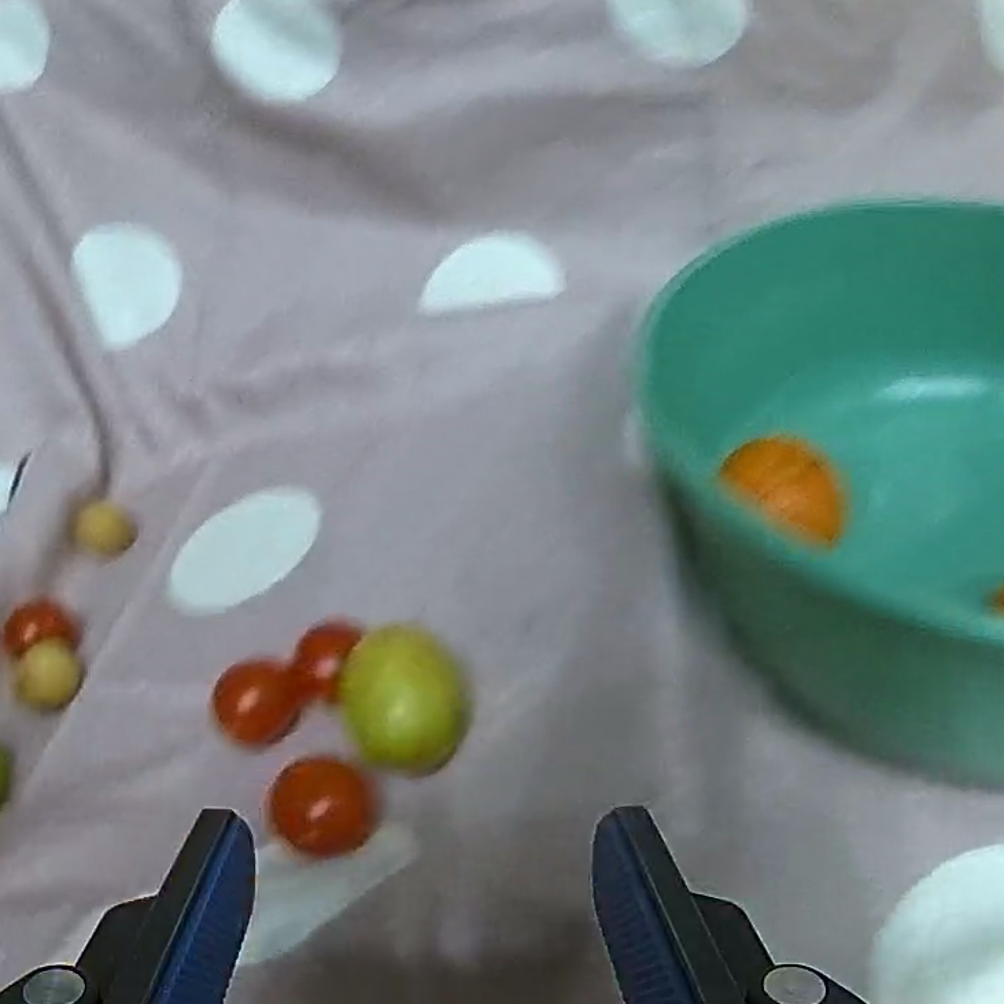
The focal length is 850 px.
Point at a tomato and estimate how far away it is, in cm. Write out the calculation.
Position in the image: (320, 803)
Endpoints: (265, 807), (379, 807)
Size in pixels = 379 - 265 = 114 px
True size ≈ 3.0 cm
Distance = focal length * true size / size in pixels = 850 * 3.0 / 114 = 22.4 cm
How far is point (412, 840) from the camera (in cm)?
20.8
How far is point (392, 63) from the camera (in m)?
0.352
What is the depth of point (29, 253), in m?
0.414
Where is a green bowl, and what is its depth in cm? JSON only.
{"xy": [999, 709], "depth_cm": 13.8}
